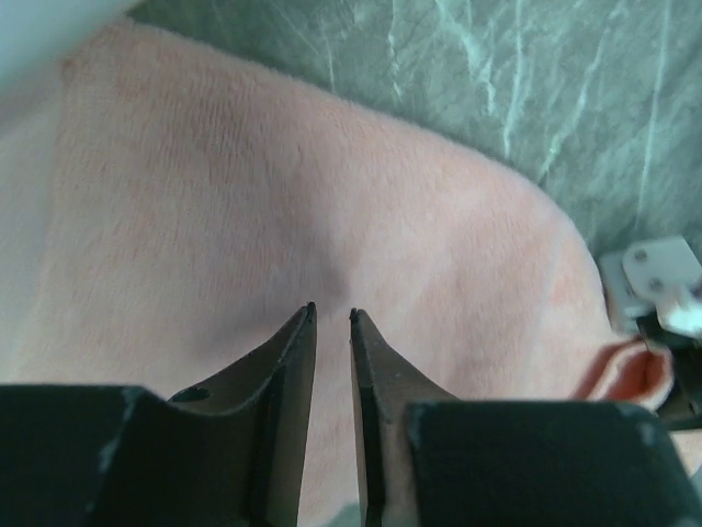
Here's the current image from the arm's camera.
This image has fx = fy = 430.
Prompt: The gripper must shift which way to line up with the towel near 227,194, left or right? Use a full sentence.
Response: Relative to my fingers, the towel near 227,194 is on my left.

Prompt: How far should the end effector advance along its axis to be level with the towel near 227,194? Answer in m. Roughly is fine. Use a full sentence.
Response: Measured along the approach axis, the fingertips are short of the towel near 227,194 by 0.03 m.

